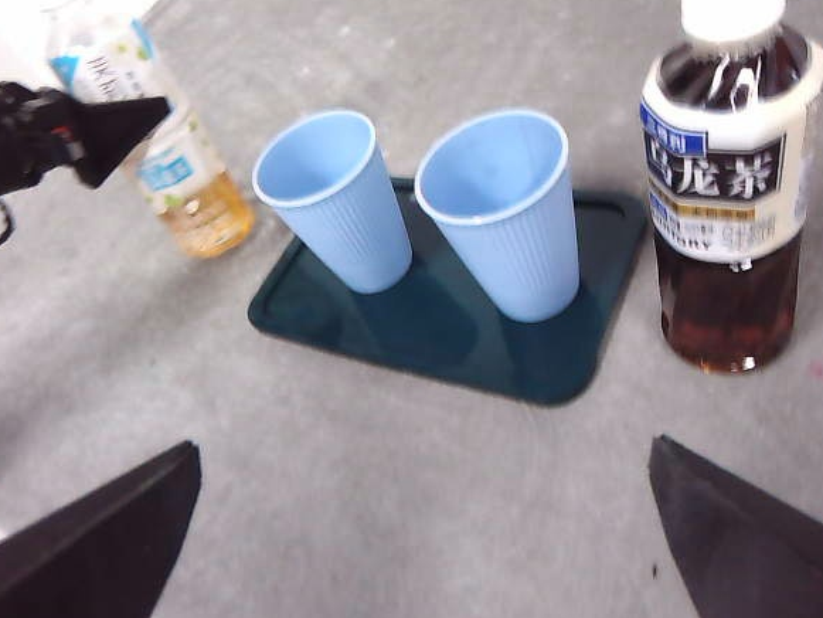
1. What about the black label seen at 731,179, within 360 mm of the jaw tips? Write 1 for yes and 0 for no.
1
